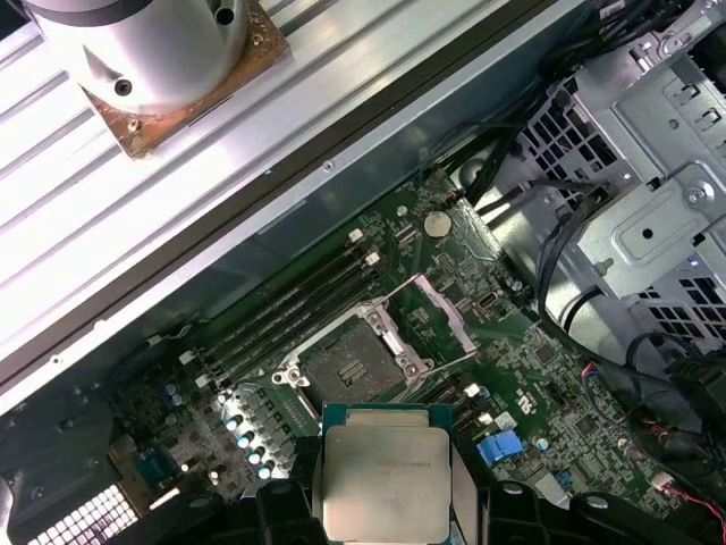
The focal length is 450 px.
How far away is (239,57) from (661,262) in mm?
330

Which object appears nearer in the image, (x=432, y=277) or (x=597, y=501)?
(x=597, y=501)

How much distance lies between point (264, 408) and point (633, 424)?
0.865ft

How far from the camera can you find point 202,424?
12.83 inches

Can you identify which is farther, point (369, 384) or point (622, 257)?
point (369, 384)

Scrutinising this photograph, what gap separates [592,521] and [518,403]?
0.775ft

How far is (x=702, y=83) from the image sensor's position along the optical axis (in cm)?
25.5

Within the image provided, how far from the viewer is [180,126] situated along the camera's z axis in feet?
1.176

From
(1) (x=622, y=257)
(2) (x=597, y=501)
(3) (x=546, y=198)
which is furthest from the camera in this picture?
(3) (x=546, y=198)

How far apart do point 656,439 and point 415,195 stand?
9.66 inches

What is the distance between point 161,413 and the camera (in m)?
0.327

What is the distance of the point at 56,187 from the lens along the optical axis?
355mm

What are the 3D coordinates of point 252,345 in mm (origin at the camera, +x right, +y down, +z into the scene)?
(-79, 50, 329)

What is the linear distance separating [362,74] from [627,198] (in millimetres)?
220

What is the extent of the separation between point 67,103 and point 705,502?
552 mm

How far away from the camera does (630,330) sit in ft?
1.118

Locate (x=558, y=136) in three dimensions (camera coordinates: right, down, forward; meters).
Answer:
(0.132, -0.094, 0.298)

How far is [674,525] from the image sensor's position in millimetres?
310

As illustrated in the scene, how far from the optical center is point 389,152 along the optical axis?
0.221 meters

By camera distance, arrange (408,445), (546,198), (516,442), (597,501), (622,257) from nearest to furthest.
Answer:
(597,501), (408,445), (622,257), (516,442), (546,198)

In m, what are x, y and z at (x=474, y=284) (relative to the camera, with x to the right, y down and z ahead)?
(0.084, 0.005, 0.331)

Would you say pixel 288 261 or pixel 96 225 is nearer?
pixel 288 261

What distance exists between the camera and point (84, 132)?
359 millimetres
